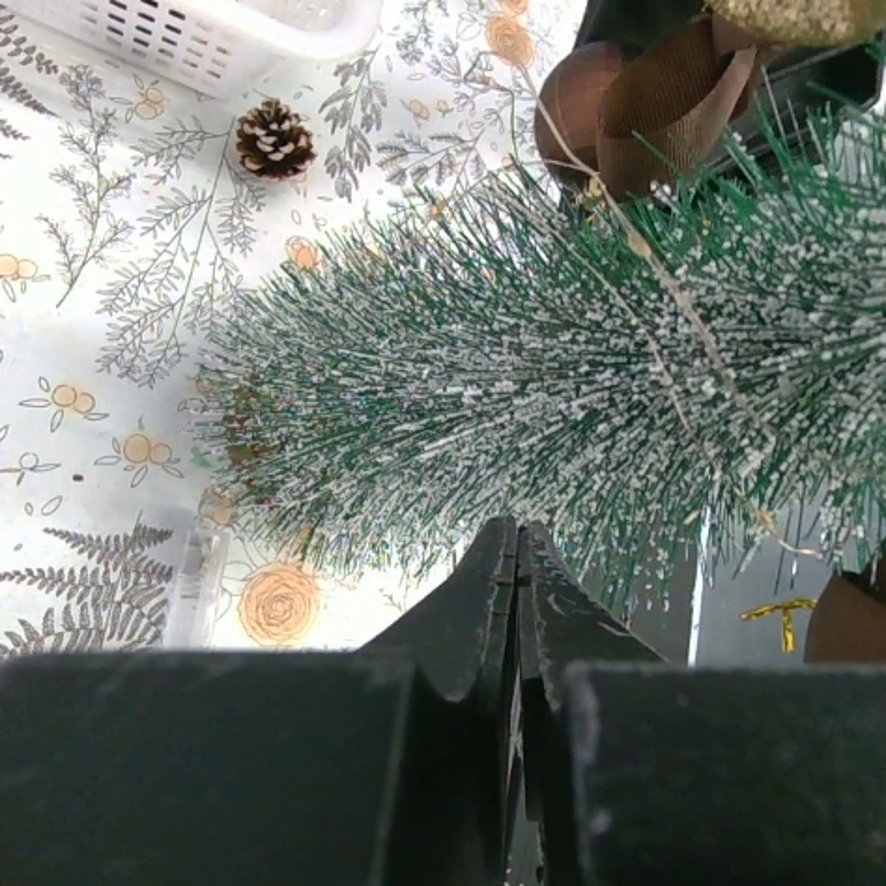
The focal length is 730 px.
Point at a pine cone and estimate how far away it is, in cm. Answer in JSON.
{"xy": [273, 142], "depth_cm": 36.2}
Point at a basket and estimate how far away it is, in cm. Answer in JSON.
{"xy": [242, 25], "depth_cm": 28.0}
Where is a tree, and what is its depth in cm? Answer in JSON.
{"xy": [871, 329], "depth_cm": 11.1}
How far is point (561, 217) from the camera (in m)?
0.16
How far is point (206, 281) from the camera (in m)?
0.36
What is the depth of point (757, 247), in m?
0.12
